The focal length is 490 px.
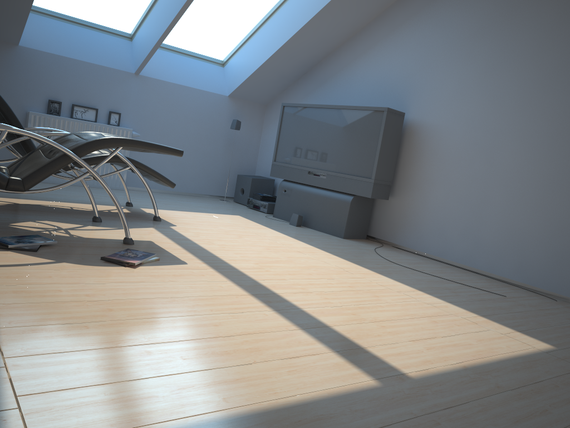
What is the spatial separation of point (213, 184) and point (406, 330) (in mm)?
5186

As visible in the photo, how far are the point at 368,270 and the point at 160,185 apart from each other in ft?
12.7

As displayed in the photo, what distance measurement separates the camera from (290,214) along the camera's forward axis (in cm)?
603

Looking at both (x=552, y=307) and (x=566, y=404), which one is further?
(x=552, y=307)

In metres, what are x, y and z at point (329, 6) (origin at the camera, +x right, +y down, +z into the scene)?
(0.50, -2.34, 5.59)

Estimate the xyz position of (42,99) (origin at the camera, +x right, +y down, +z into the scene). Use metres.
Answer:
(-2.84, -1.34, 5.77)

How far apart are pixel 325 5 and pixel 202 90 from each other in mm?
2194

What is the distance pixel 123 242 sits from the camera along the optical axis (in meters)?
3.39

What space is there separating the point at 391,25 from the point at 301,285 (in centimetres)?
384

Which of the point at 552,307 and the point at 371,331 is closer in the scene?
the point at 371,331

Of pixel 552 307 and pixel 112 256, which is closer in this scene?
pixel 112 256

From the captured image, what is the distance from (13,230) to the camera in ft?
10.5

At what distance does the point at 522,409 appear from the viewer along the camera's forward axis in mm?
1807

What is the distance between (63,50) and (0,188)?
353 centimetres

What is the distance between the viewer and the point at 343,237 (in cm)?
538

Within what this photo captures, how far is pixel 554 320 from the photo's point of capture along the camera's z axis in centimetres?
326

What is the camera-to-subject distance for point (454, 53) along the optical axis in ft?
16.3

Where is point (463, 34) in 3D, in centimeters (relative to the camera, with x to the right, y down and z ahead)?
(177, -178, 489)

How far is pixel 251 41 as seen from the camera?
676 cm

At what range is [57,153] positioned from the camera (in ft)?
10.5

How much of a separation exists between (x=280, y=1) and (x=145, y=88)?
2063mm

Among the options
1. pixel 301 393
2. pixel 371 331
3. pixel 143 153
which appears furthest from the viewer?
pixel 143 153

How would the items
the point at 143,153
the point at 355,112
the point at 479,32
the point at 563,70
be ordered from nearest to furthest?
1. the point at 563,70
2. the point at 479,32
3. the point at 355,112
4. the point at 143,153
